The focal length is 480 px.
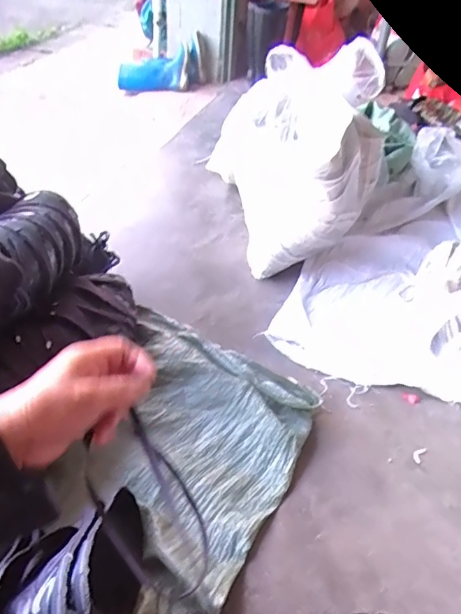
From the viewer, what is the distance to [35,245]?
0.825 metres

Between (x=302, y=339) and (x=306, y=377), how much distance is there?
0.093 metres

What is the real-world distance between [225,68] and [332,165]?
1582mm

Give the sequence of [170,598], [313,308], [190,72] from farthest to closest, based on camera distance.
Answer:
1. [190,72]
2. [313,308]
3. [170,598]

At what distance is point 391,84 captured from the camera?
243.6cm

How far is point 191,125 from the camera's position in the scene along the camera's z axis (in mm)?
1931

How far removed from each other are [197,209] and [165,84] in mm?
1120

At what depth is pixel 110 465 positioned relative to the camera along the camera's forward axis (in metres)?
0.821

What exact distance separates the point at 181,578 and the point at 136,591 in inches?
2.76

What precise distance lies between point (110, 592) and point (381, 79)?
127.1 centimetres

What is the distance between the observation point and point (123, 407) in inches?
15.00

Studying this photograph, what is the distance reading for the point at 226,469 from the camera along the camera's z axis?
0.845m

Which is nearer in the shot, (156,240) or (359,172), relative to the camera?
(359,172)

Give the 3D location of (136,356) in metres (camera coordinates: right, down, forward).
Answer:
(-0.080, 0.042, 0.408)

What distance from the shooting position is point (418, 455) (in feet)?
2.955

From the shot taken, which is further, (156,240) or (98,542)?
(156,240)

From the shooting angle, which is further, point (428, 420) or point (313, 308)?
point (313, 308)

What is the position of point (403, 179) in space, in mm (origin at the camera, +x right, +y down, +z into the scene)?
(577, -426, 1607)

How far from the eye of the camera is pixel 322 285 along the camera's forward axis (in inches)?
49.08

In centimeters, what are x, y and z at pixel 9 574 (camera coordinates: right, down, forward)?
(-27.4, 33.2, 59.7)

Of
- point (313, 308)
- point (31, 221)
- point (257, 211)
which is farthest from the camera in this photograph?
point (257, 211)

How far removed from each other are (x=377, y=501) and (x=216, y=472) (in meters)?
0.281

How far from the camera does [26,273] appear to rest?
0.794m
